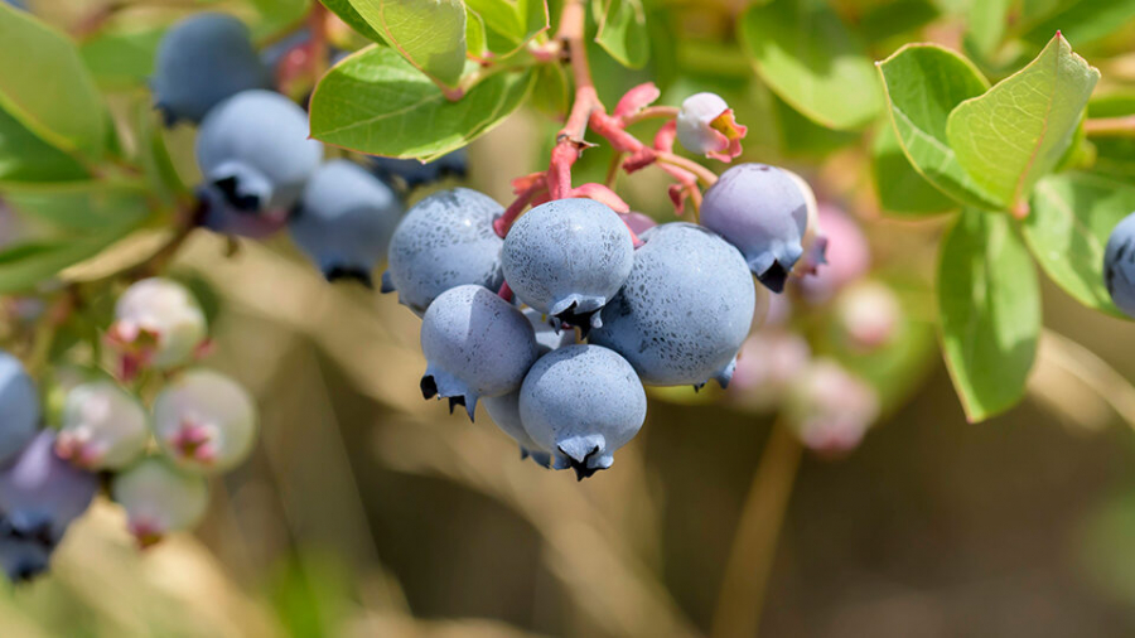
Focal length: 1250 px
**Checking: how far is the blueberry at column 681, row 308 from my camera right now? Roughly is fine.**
11 centimeters.

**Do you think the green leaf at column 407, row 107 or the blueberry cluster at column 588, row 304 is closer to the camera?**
The blueberry cluster.

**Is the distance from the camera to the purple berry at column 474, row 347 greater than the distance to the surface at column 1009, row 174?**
No.

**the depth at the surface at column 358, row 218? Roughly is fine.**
16 centimeters.

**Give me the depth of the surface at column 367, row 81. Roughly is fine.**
13 centimeters.

